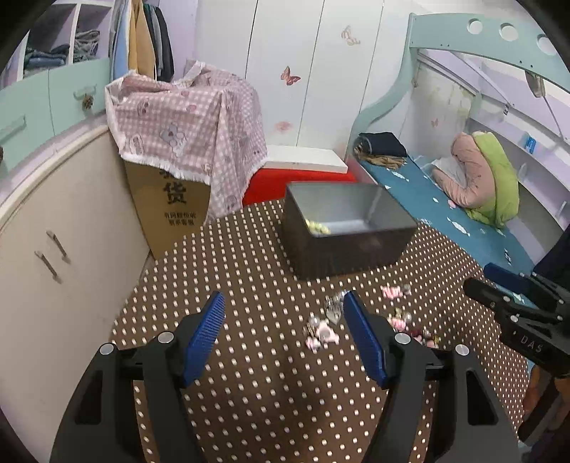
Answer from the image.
Which is farther out, the dotted desk at (249, 385) or the metal tin at (342, 246)? Reply in plain English. It's the metal tin.
Please give distance of the surface at (259, 281) from the metal tin at (342, 246). Reply in plain English. ~9.3 centimeters
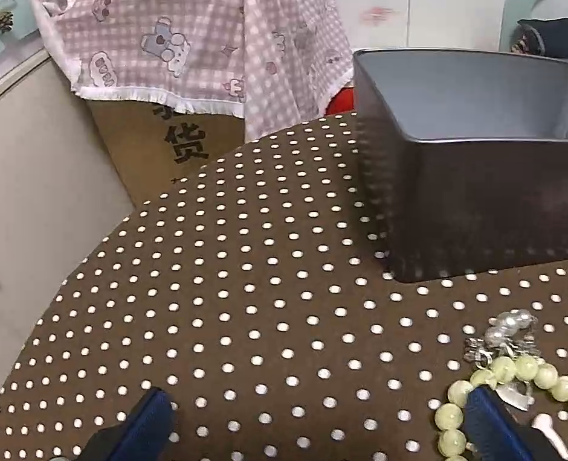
Which is farther out, the counter at (260, 306) or the surface at (345, 420)? Reply in plain English. It's the counter at (260, 306).
Please give distance of the counter at (260, 306) from the surface at (101, 383). Reply in plain English. ~7.8 centimeters
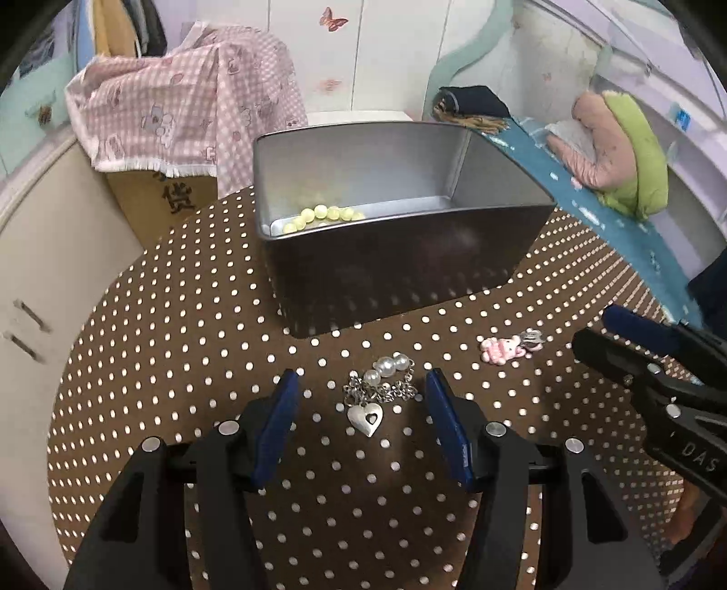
Which is farther out, the open dark metal box at (400, 254) or the pink charm at (507, 350)? Reply in plain English. It's the pink charm.
Please give distance of the open dark metal box at (400, 254) from the dotted brown table at (182, 318). Reply in plain English. ~12.7 centimeters
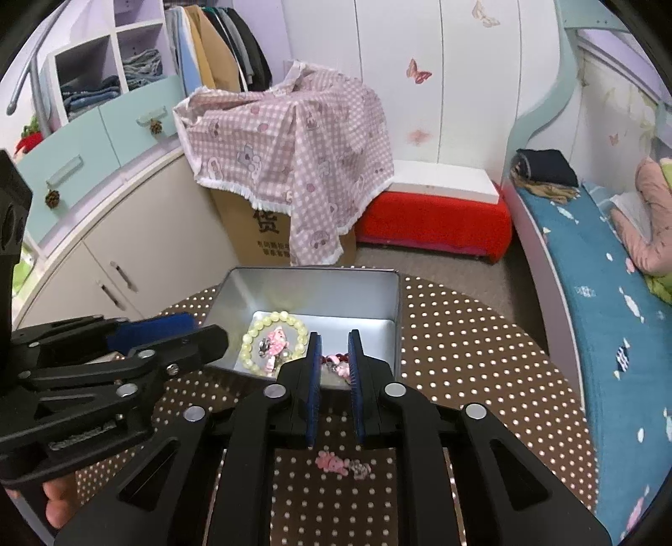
Which is farther out, the surface at (474, 236) or the surface at (484, 337)? Reply in plain English. It's the surface at (474, 236).
Please give distance of the open silver tin at (374, 290) from the surface at (484, 337). Reply in plain English. ~11.7 centimeters
